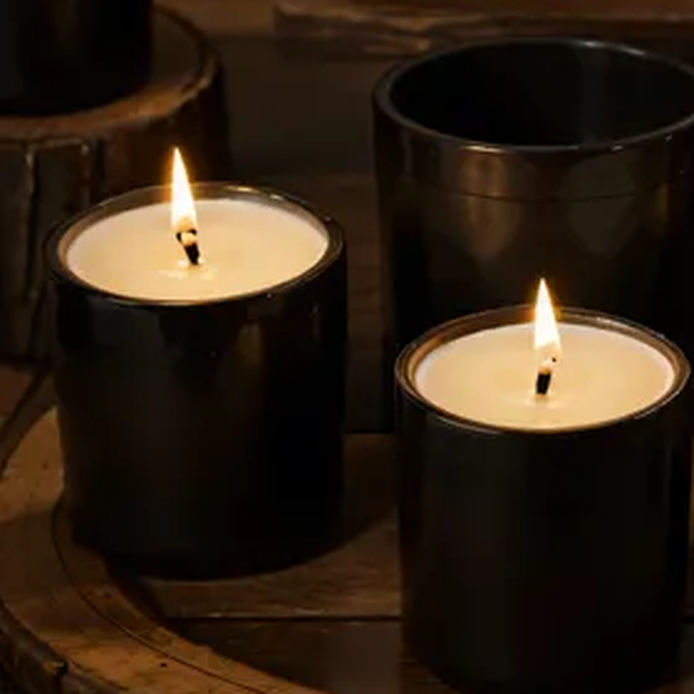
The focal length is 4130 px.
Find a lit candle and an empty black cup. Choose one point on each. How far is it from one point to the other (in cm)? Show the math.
Lit candle: at (202, 377), depth ≈ 108.2 cm
Empty black cup: at (546, 187), depth ≈ 111.7 cm
Offset in the image plane ≈ 10.3 cm
Depth offset = 111.7 − 108.2 = 3.5 cm
Distance = √(offset in the image plane² + depth offset²) = √(10.3² + 3.5²) = 10.9 cm
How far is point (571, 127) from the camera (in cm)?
119.5
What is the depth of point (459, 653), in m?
1.056
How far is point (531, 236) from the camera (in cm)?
112.5
